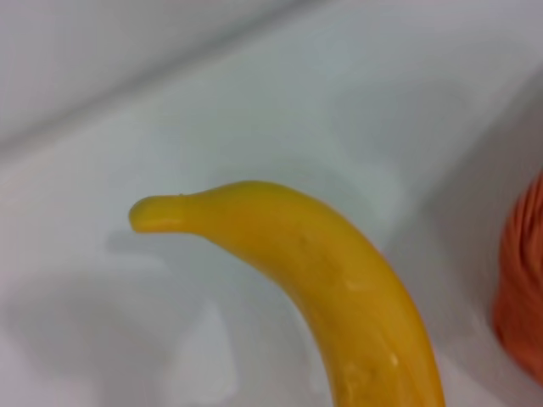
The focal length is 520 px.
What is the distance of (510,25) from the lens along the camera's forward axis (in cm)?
42.9

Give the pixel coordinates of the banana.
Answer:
(339,289)

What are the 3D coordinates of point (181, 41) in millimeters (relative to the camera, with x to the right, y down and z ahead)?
(-63, -123, 389)

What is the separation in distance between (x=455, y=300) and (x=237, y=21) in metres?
0.26

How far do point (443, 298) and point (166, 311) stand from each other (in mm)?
168

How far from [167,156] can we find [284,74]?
0.361 ft

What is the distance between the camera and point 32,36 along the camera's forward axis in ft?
1.25

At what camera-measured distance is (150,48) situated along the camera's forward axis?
38.2 centimetres

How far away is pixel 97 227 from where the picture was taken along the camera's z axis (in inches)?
12.55

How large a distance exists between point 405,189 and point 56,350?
23.8cm

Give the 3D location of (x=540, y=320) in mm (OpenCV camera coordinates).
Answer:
(119, 50, 226)

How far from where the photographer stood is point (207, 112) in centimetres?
36.4

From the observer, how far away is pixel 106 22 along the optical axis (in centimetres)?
38.9

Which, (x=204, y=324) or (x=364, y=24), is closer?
(x=204, y=324)

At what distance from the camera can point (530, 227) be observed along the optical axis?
0.803ft

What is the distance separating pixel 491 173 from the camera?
364 mm

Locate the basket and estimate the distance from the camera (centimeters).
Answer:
(522, 289), 23.2 centimeters
